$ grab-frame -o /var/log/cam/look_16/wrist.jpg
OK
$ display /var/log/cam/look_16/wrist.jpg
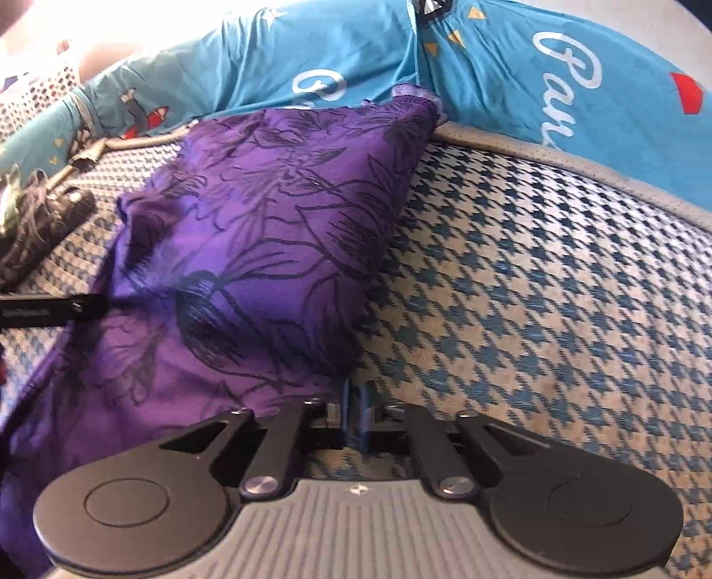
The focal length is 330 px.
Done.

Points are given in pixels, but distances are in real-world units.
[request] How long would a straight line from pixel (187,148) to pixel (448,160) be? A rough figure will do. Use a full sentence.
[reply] The direct distance between pixel (187,148) and pixel (448,160) works out to 26 centimetres.
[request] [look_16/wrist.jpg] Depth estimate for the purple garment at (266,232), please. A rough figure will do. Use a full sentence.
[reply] The purple garment at (266,232) appears at a camera distance of 18 centimetres.
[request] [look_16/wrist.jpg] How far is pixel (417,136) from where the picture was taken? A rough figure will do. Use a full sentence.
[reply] Relative to the camera, pixel (417,136) sits at a depth of 24 centimetres.
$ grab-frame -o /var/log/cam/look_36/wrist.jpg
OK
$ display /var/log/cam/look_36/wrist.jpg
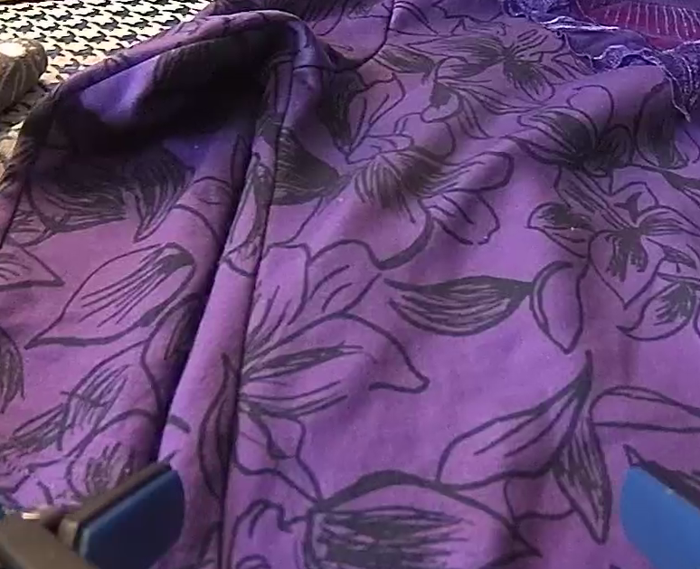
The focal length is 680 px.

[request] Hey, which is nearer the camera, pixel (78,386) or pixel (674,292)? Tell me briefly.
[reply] Depth-wise, of pixel (78,386) and pixel (674,292), the nearer is pixel (78,386).
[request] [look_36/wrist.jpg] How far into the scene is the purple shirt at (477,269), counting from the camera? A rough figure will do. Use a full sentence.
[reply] The z-distance from the camera to the purple shirt at (477,269) is 25 centimetres.
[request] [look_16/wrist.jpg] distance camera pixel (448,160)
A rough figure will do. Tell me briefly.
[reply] Along the camera's viewing axis, pixel (448,160) is 28 centimetres out.
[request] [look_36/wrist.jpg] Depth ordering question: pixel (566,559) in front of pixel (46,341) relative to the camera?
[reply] Yes
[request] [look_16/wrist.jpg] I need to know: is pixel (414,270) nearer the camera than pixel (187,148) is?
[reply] Yes
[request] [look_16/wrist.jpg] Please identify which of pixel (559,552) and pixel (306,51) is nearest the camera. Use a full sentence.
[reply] Of pixel (559,552) and pixel (306,51), the lower depth value goes to pixel (559,552).
